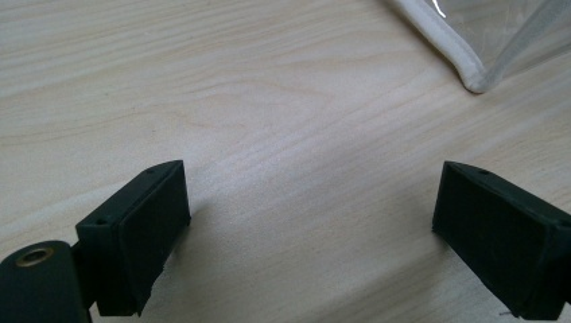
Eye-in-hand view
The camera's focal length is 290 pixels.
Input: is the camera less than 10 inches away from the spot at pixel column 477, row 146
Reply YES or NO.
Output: YES
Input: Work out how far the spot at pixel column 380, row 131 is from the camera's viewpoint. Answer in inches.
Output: 4.8 inches
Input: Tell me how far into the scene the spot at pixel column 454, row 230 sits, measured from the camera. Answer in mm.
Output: 84 millimeters
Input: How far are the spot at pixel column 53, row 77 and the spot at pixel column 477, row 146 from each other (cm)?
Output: 18.9 centimeters
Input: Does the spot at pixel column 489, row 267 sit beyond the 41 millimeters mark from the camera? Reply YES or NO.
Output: YES
